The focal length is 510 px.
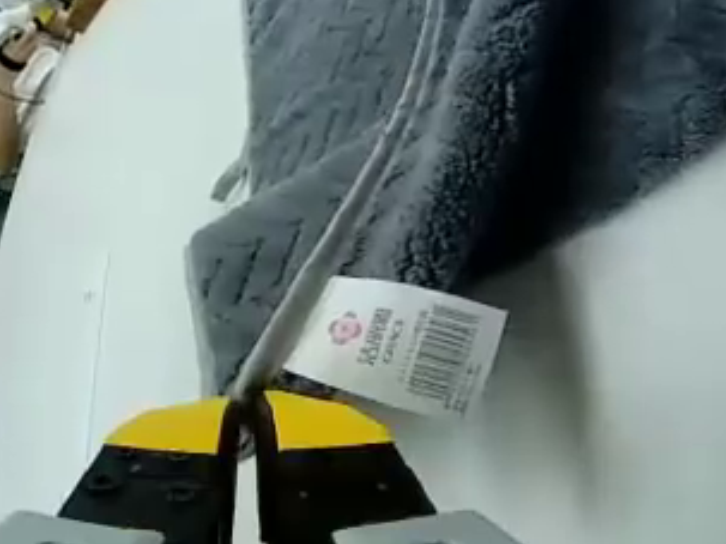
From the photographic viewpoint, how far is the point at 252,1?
38.8cm

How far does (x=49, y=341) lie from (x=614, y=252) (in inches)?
21.96

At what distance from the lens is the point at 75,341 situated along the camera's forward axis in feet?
1.432

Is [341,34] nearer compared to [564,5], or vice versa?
[564,5]

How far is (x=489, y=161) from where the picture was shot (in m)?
0.164

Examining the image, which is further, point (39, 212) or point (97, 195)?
point (39, 212)

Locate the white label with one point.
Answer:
(406, 343)

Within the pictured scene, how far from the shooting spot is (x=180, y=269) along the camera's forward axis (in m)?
0.338

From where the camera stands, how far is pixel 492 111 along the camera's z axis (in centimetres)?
16.0

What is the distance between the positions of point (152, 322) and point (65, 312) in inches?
8.70

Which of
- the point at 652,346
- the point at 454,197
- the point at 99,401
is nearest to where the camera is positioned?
the point at 652,346

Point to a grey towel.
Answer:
[593,56]

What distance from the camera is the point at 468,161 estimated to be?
163 millimetres

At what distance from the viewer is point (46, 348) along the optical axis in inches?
19.48

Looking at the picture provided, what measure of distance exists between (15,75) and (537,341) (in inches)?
69.44

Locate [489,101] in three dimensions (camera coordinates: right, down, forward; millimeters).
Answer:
(44, -54, 159)

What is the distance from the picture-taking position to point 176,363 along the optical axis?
0.307 meters

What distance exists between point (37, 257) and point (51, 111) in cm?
55.5

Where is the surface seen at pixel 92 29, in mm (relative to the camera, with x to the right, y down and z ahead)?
(-639, -576, 985)
